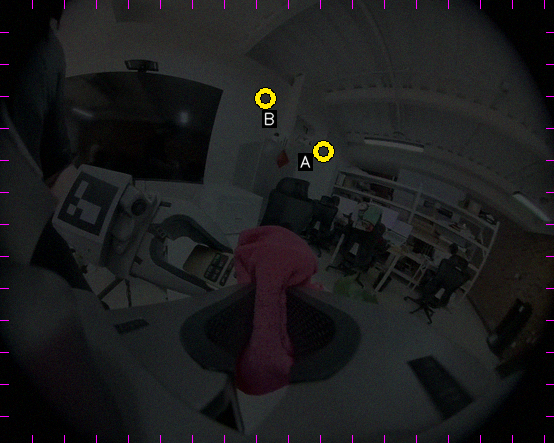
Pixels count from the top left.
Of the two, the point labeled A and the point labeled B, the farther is the point labeled A.
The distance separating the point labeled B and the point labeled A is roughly 4.7 ft.
